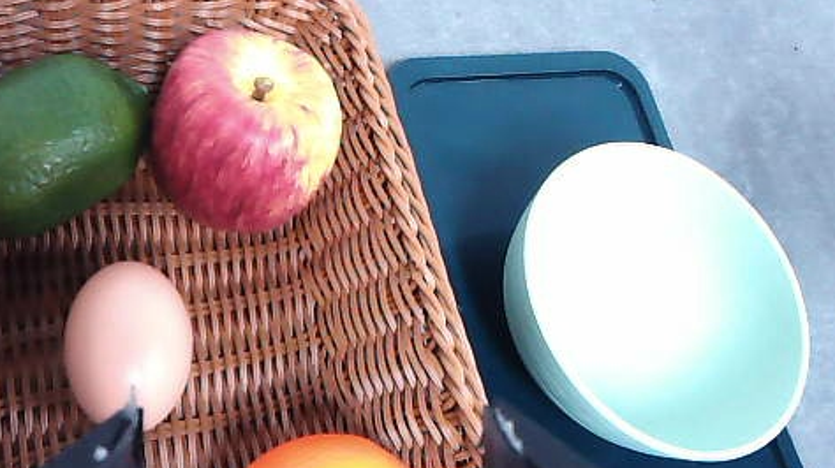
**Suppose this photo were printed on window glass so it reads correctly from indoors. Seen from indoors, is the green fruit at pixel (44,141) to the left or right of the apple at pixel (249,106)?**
Left

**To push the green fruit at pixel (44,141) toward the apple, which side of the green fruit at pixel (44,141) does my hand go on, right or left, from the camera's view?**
Left

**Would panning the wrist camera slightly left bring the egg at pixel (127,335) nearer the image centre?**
Yes

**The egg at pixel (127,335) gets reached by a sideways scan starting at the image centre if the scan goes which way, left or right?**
Left

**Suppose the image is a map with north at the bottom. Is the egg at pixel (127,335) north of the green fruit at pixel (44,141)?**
Yes

